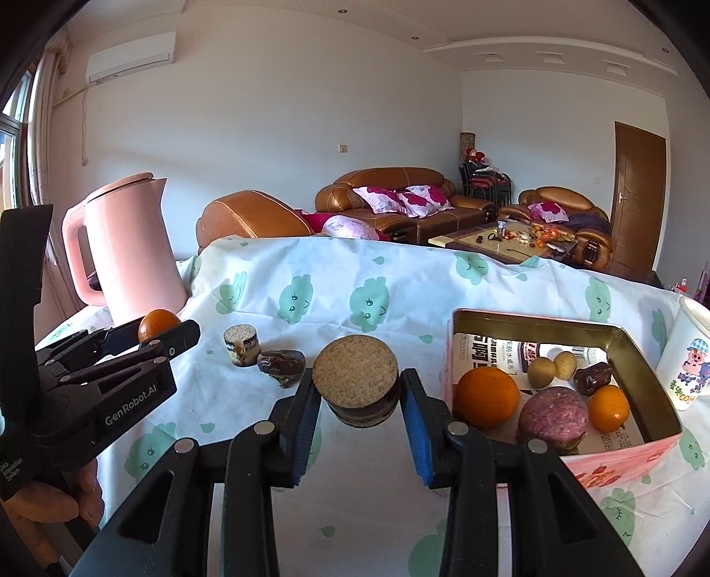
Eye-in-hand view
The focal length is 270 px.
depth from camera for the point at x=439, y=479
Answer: 6 cm
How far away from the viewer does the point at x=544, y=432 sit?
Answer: 12 cm
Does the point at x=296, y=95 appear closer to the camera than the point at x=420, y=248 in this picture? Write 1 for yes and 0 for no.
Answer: 0
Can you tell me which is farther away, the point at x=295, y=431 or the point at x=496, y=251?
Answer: The point at x=496, y=251
